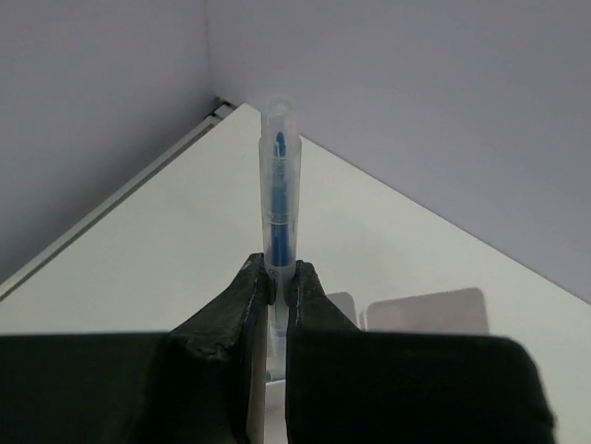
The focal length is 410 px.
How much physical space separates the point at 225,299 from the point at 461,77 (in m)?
0.342

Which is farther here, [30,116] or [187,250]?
[187,250]

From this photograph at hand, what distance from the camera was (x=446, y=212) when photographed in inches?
19.11

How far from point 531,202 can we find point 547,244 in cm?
6.0

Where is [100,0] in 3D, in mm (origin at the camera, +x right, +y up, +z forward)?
(-175, 199, 364)

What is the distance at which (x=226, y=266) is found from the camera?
426 mm

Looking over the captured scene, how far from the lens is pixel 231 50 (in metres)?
0.512

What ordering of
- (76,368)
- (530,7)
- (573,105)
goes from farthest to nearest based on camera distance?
(573,105) > (530,7) > (76,368)

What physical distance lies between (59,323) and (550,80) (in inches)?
18.64

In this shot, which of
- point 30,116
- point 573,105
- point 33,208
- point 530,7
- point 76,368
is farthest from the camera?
point 33,208

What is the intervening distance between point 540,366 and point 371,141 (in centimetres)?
29.9

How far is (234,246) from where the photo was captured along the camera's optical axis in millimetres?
441

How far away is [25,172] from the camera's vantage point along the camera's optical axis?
1.275 feet

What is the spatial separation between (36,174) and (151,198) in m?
0.113

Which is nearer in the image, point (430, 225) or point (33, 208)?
point (33, 208)

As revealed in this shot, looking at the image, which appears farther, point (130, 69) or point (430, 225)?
point (430, 225)

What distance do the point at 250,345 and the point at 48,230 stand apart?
1.464 ft

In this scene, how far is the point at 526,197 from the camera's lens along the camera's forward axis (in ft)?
1.332

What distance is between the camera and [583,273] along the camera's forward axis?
1.402 ft

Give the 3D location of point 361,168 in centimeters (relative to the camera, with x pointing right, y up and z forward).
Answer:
(8.5, 6.9, 51.9)

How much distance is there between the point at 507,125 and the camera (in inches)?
14.42

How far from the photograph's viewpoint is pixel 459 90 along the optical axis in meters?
0.371

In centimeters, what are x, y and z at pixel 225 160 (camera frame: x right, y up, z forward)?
(-8.7, 7.6, 50.5)
